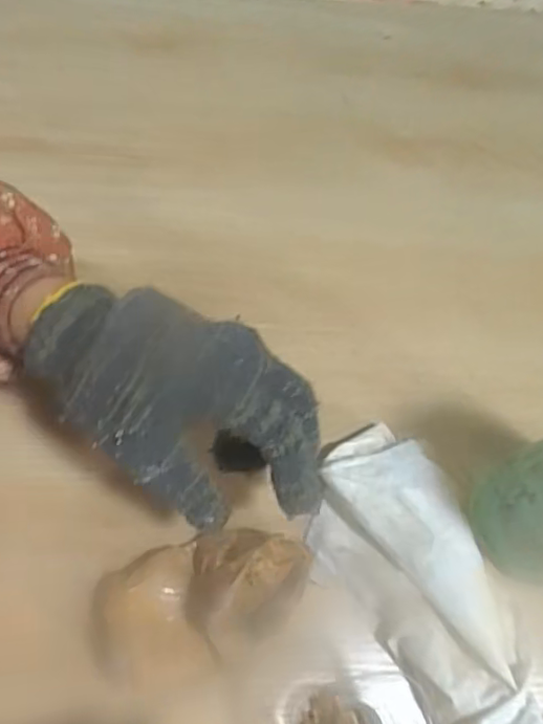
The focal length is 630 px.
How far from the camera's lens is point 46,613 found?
330mm

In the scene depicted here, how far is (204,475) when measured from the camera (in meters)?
0.281

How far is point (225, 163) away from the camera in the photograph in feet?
1.491

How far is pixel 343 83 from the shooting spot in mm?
482

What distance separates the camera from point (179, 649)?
313 mm

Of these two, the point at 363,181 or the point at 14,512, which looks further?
the point at 363,181

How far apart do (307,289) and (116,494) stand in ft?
0.590

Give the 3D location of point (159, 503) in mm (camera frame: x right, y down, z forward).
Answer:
(-64, 82, 355)

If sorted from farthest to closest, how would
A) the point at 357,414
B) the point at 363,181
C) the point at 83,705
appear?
the point at 363,181
the point at 357,414
the point at 83,705

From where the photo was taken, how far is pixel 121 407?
0.870ft

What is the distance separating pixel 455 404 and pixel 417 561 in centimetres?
11.1

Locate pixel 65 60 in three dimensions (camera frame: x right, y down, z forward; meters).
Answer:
(-0.156, -0.226, 0.486)

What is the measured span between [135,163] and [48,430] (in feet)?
0.653

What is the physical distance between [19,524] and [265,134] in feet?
1.030

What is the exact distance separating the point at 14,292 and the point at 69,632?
0.589 ft

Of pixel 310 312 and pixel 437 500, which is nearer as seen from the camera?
pixel 437 500

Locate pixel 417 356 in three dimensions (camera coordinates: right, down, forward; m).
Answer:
(0.094, -0.002, 0.409)

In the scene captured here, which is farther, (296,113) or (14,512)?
(296,113)

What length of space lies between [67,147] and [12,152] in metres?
0.038

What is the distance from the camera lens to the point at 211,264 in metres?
0.422

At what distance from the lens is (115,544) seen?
34.7 centimetres

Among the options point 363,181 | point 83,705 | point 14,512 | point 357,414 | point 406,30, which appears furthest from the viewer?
point 406,30

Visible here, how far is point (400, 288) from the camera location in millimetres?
427
